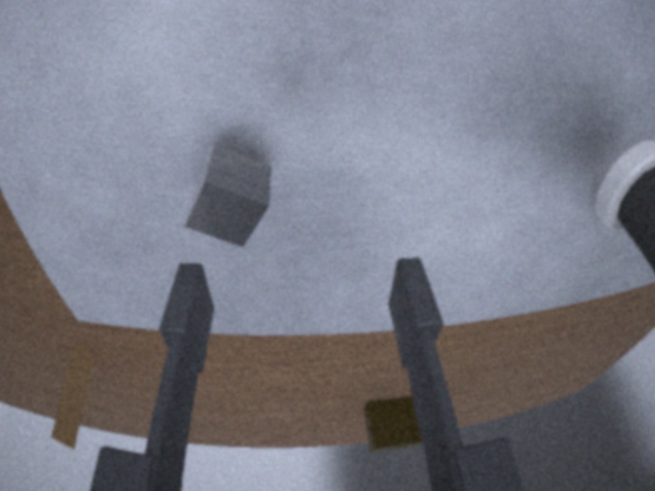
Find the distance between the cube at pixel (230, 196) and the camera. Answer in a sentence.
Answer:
The depth is 17.8 cm.
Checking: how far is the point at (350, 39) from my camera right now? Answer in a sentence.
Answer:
The point at (350, 39) sits about 15.8 cm away.
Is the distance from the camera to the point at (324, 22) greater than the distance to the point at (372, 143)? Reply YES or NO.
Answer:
NO
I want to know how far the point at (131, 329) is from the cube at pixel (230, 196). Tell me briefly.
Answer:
Roughly 193.6 cm in a straight line.
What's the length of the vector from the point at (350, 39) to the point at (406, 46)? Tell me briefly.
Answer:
Best guess: 2.9 cm.
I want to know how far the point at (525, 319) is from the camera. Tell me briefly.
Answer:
Depth: 211.8 cm.
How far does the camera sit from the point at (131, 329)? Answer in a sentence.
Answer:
It's 176.6 cm away.
